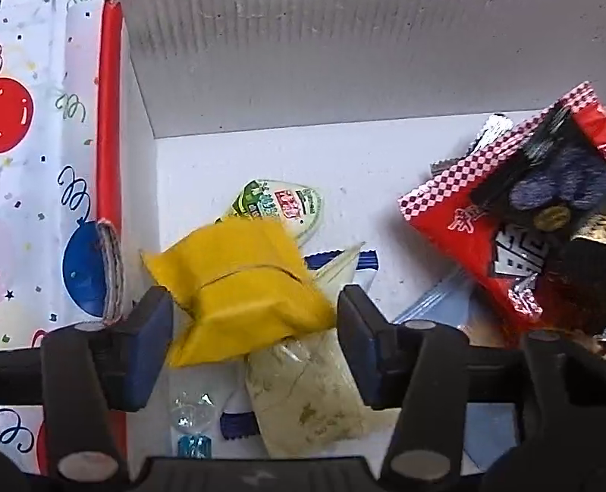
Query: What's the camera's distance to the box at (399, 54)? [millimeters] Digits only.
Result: 237
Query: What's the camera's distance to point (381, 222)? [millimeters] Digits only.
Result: 272
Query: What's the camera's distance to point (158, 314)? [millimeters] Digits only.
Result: 128
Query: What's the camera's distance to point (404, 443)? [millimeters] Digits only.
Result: 71
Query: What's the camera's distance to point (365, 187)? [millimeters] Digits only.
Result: 277
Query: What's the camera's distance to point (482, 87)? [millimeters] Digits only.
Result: 271
